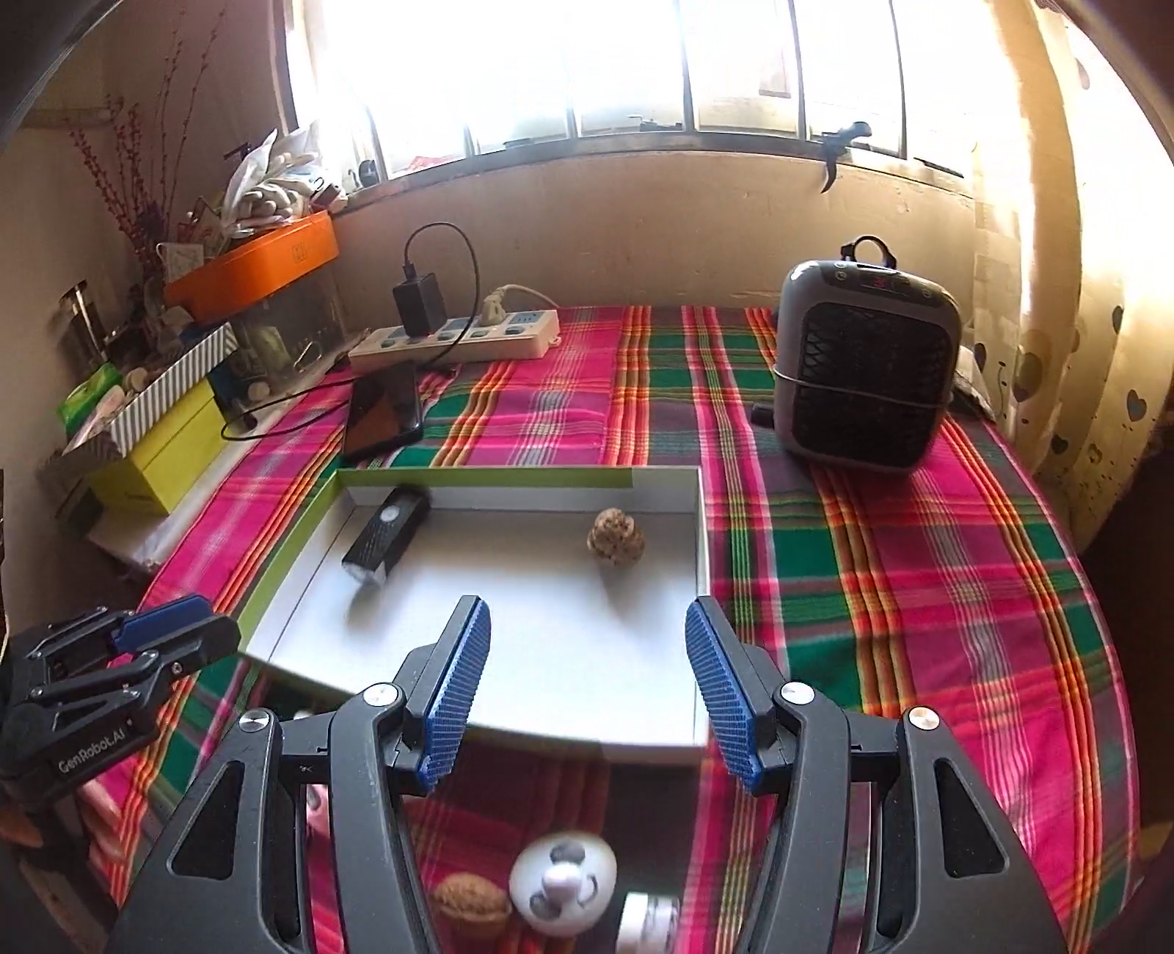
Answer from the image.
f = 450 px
Question: Width across the walnut seen at <617, 541>, please. Use centimetres. Return JSON.
Answer: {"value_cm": 2.8}

Question: At what distance from the camera does the small grey portable fan appear, in centimetres? Return JSON.
Answer: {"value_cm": 21.2}

